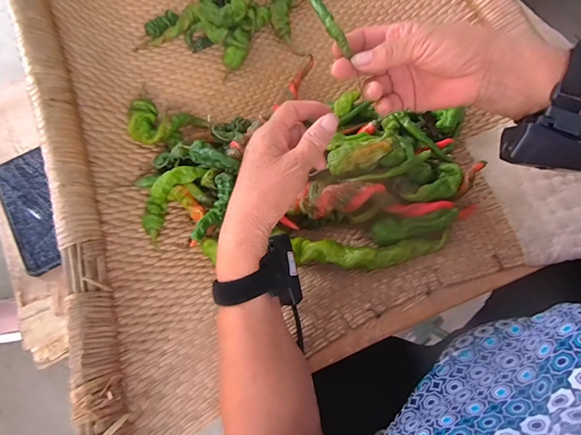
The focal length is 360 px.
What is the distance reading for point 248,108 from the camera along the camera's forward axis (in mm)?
502

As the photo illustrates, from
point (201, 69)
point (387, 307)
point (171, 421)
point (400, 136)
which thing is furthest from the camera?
point (201, 69)

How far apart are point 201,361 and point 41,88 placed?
1.092ft

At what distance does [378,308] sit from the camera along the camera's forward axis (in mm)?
380

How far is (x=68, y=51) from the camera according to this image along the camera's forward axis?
1.410 feet

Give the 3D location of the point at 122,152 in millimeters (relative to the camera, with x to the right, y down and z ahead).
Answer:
(-206, -80, 439)

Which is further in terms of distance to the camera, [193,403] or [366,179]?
[366,179]

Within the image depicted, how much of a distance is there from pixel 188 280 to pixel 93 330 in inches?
4.13

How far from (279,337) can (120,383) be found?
0.153 meters

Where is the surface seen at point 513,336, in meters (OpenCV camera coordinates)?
(0.203, 0.109, 0.326)

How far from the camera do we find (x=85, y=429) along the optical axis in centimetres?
29.2

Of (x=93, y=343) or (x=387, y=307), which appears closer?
(x=93, y=343)

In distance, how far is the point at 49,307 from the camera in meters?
0.409

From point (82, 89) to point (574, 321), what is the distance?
546mm

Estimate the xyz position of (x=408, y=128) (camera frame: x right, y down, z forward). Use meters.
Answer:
(0.145, -0.110, 0.441)

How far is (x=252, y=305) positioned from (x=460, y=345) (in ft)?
0.854

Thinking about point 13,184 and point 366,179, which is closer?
point 366,179

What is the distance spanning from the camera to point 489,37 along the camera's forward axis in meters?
0.288

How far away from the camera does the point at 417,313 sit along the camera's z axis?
1.255 feet

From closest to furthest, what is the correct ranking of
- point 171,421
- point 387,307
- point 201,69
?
point 171,421 < point 387,307 < point 201,69

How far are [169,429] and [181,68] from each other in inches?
17.70

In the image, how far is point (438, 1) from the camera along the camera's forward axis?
0.496 m

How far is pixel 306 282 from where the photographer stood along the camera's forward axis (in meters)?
0.398
